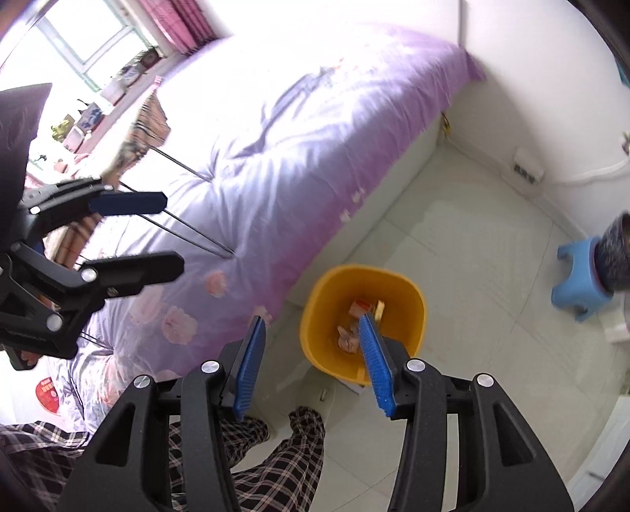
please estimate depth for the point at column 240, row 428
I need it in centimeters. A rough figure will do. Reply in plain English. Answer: From the viewpoint of this photo, the point at column 240, row 428 is 56 cm away.
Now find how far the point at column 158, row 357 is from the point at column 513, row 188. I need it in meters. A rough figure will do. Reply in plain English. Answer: A string stretched from the point at column 513, row 188 to the point at column 158, row 357 would measure 1.34 m.
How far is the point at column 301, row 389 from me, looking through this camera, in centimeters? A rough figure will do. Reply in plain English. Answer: In camera coordinates, the point at column 301, row 389 has a depth of 71 cm.
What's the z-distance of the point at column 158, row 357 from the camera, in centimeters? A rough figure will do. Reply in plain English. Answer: The camera sees the point at column 158, row 357 at a depth of 38 cm.
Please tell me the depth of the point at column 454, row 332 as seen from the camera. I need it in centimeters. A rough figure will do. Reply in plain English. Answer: The camera sees the point at column 454, row 332 at a depth of 67 cm.
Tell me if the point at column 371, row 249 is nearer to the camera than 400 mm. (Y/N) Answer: N.
